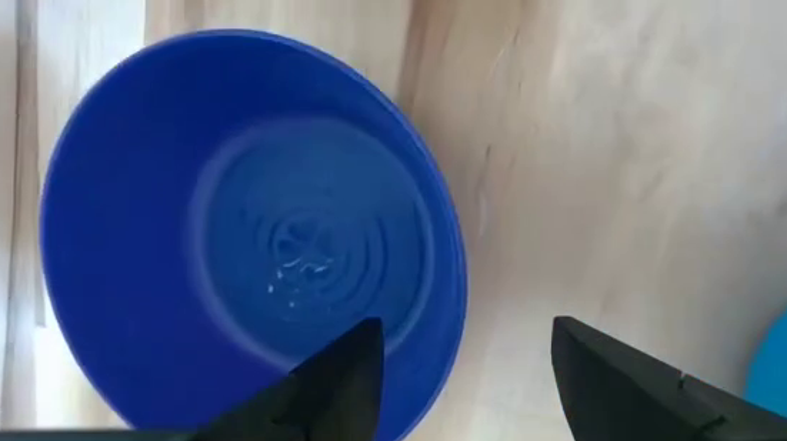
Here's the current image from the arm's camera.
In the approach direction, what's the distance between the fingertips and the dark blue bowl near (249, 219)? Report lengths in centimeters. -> 6.3 cm
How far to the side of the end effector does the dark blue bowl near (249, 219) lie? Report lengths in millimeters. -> Left by 75 mm
